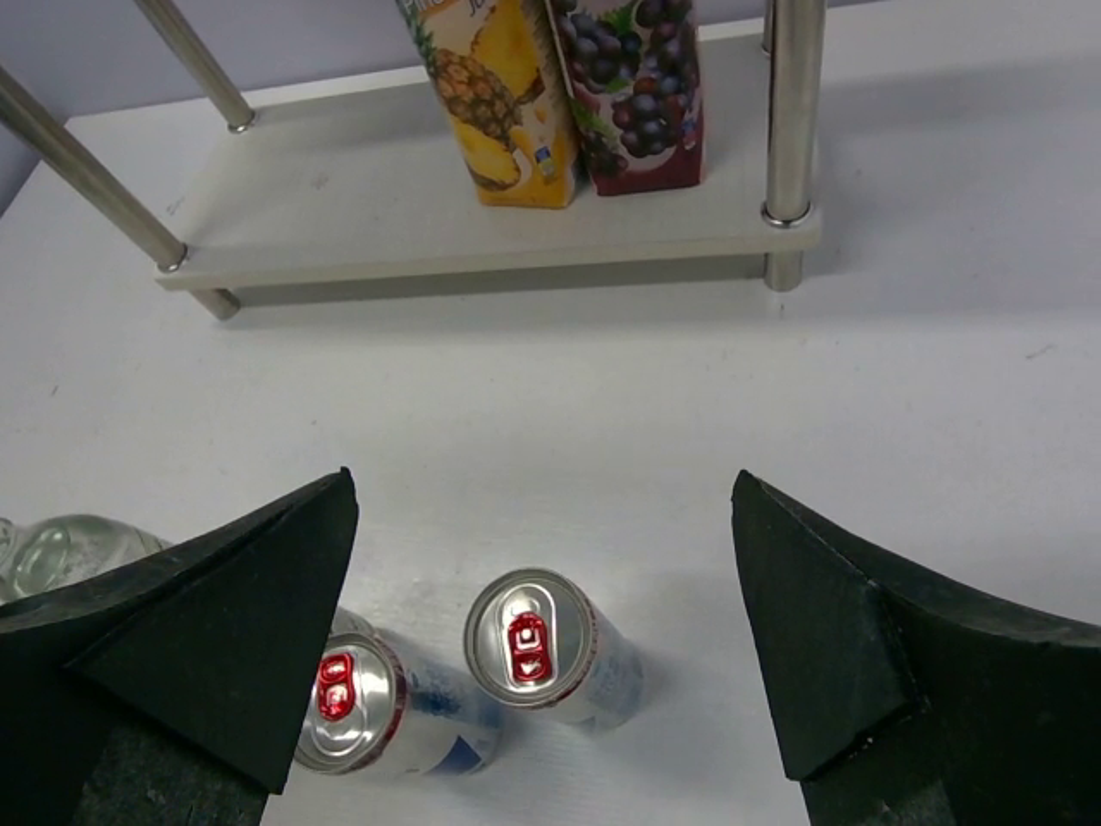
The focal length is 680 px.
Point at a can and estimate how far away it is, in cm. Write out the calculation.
Position in the image: (544, 653)
Endpoints: (506, 704), (599, 611)
Size in the image = sqrt((599 - 506)**2 + (704 - 611)**2) = 132 px
True size ~ 4.8 cm
Distance = focal length * true size / size in the image = 680 * 4.8 / 132 = 24.7 cm
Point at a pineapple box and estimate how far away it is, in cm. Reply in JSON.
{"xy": [487, 50], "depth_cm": 35.9}
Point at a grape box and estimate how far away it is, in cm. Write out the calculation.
Position in the image: (628, 55)
Endpoints: (571, 98), (698, 87)
Size in the image = sqrt((698 - 571)**2 + (98 - 87)**2) = 127 px
True size ~ 7.3 cm
Distance = focal length * true size / size in the image = 680 * 7.3 / 127 = 39.1 cm
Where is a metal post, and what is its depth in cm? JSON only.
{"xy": [212, 73], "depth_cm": 55.8}
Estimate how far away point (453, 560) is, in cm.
42.4
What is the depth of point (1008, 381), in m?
0.394
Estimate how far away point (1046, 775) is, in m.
0.054
